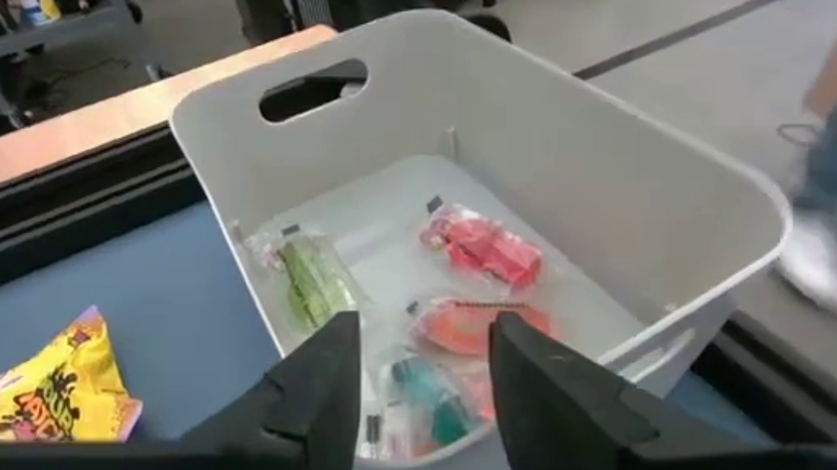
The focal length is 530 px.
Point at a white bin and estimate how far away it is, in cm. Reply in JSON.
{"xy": [657, 221], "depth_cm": 17.9}
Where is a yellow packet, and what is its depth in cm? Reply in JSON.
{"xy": [59, 399], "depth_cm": 20.3}
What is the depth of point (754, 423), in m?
0.172
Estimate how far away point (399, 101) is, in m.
0.269
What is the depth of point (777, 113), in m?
1.613
